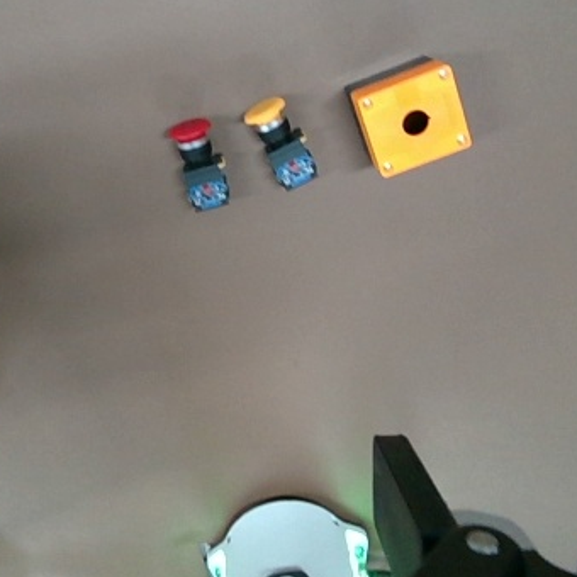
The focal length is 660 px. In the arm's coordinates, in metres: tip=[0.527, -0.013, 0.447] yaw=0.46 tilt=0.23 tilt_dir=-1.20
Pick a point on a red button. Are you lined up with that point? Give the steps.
Red button: at (187, 131)
Spot straight below the gripper: (214, 106)
Offset right in the picture ≈ -0.024 m
Offset up in the picture ≈ -0.017 m
Picture right, in the arm's axes = (cos(yaw), sin(yaw)) = (cos(0.46), sin(0.46)) = (0.896, 0.444)
Picture up, in the arm's axes = (-sin(yaw), cos(yaw)) = (-0.444, 0.896)
Move = offset right × picture right + offset up × picture up = -0.024 × (0.896, 0.444) + (-0.017) × (-0.444, 0.896) = (-0.014, -0.026) m
Goal = tip + move = (0.527, -0.013) + (-0.014, -0.026) = (0.513, -0.039) m
Distance to move = √((-0.014)² + (-0.026)²) = 0.030 m
Lined up (within 0.02 m)? 0.030 ≥ 0.02, so no
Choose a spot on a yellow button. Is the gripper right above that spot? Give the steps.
Yellow button: at (265, 112)
Spot straight below the gripper: (214, 106)
Offset right in the picture ≈ 0.043 m
Offset up in the picture ≈ 0.000 m
Picture right, in the arm's axes = (cos(yaw), sin(yaw)) = (cos(0.46), sin(0.46)) = (0.896, 0.444)
Picture up, in the arm's axes = (-sin(yaw), cos(yaw)) = (-0.444, 0.896)
Move = offset right × picture right + offset up × picture up = 0.043 × (0.896, 0.444) + 0.000 × (-0.444, 0.896) = (0.039, 0.019) m
Goal = tip + move = (0.527, -0.013) + (0.039, 0.019) = (0.566, 0.006) m
Distance to move = √(0.039² + 0.019²) = 0.043 m
Lined up (within 0.02 m)? 0.043 ≥ 0.02, so no
